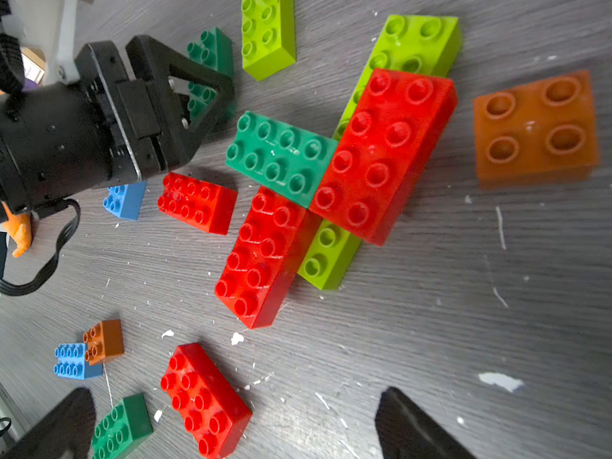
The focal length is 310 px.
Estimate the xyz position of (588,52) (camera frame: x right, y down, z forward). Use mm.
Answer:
(104, -63, 143)

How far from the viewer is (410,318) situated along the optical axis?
161mm

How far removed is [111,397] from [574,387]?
33.5 centimetres

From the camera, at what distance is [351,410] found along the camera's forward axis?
0.555 ft

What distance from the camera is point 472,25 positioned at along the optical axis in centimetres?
16.3

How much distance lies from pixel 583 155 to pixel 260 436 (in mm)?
197

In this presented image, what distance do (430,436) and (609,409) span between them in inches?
3.37

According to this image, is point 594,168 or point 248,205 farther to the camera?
point 248,205

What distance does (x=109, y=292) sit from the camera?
0.303 m

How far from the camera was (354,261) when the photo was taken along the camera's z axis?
177 millimetres

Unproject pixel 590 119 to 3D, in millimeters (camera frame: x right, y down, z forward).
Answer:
(90, -34, 124)

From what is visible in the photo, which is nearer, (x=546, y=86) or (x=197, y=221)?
(x=546, y=86)

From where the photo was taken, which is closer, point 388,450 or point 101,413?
point 388,450

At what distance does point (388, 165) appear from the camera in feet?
0.452

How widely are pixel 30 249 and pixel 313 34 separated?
552mm

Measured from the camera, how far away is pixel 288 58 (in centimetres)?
20.7

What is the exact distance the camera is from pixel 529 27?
0.501 feet
